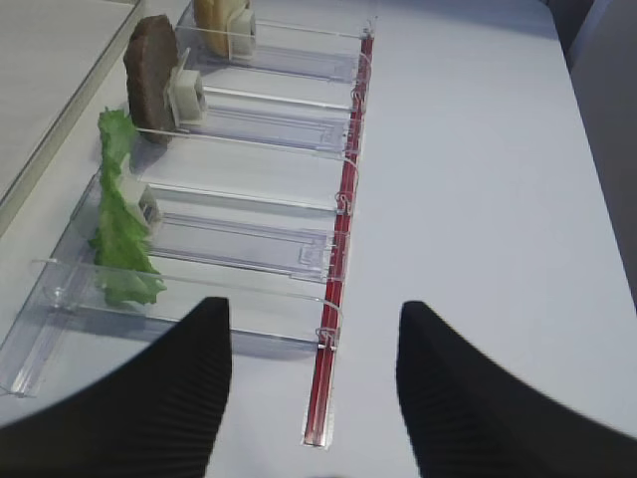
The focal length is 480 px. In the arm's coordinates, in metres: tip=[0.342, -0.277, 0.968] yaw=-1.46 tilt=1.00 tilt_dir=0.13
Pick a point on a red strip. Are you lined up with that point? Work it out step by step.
Red strip: pixel (333, 330)
Spot straight below the gripper: (325, 457)
Gap right in the picture ≈ 0.006 m
Gap up in the picture ≈ 0.073 m
Picture right, in the arm's axes = (cos(yaw), sin(yaw)) = (cos(-1.46), sin(-1.46)) = (0.111, -0.994)
Picture up, in the arm's axes = (-sin(yaw), cos(yaw)) = (0.994, 0.111)
Move = gap right × picture right + gap up × picture up = 0.006 × (0.111, -0.994) + 0.073 × (0.994, 0.111) = (0.073, 0.002) m
New position = tip + move = (0.342, -0.277) + (0.073, 0.002) = (0.415, -0.275) m
Distance to move = √(0.073² + 0.002²) = 0.073 m
Lined up (within 0.02 m)? 0.073 ≥ 0.02, so no
